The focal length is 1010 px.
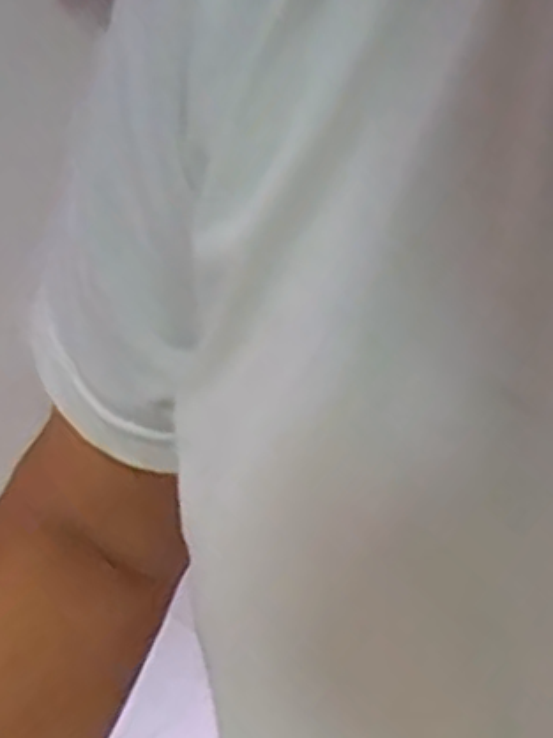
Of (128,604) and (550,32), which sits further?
(128,604)

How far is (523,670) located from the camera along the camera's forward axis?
0.650 feet

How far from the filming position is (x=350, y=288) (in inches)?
8.37

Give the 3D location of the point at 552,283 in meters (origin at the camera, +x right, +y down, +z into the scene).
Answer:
(0.050, -0.016, 0.185)

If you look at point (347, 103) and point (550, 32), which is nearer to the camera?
point (550, 32)

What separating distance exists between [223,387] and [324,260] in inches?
1.85

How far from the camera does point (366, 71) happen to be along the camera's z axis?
209mm

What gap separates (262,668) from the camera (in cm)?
24.1

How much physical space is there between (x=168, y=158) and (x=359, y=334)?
3.01 inches

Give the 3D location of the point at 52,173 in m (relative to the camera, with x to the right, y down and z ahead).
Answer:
(-0.397, -0.346, 1.769)

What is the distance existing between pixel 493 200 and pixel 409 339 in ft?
0.103

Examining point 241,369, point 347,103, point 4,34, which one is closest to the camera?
point 347,103

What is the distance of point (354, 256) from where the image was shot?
8.34 inches

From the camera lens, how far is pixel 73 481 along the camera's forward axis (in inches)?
15.92

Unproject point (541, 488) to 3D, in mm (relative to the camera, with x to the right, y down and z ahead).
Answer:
(48, 22, 187)

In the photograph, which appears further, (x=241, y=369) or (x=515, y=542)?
(x=241, y=369)

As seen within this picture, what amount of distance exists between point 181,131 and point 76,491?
0.201 m

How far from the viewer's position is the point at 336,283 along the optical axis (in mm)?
216

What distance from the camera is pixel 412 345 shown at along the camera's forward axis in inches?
7.86

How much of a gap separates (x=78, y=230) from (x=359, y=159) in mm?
112

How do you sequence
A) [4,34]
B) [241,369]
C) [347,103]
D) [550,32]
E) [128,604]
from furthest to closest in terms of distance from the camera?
[4,34], [128,604], [241,369], [347,103], [550,32]

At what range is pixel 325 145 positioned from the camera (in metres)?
0.218

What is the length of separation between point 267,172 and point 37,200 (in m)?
1.602
